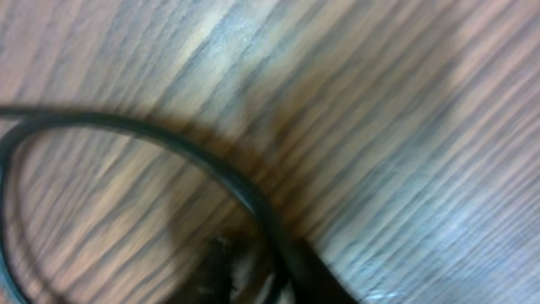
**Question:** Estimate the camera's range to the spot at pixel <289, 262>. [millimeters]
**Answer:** around 95 millimeters

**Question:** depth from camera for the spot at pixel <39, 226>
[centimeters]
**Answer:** around 10.4 centimeters

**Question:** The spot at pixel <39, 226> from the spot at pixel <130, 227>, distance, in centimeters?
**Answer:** around 3.7 centimeters

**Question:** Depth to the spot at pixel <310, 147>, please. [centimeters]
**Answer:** around 8.9 centimeters

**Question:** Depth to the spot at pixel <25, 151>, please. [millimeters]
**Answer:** around 98 millimeters

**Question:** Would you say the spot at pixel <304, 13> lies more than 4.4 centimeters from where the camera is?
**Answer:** yes

